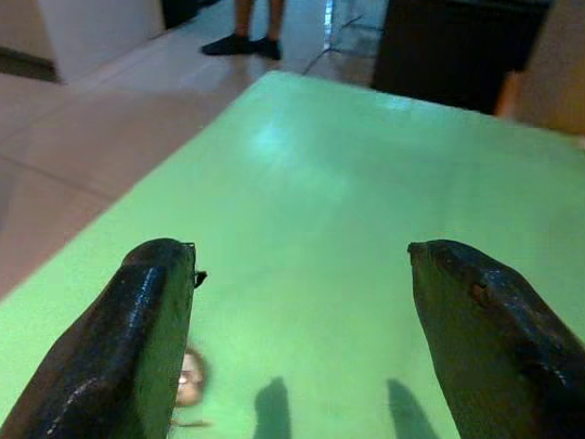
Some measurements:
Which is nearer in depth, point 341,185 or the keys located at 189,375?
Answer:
The keys located at 189,375
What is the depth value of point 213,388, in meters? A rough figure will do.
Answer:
0.20 m
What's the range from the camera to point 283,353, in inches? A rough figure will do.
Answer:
9 in
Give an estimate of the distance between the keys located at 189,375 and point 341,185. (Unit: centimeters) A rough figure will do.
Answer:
19 cm
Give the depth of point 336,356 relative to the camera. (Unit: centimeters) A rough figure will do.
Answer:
22 cm
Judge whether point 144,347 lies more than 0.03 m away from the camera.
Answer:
Yep
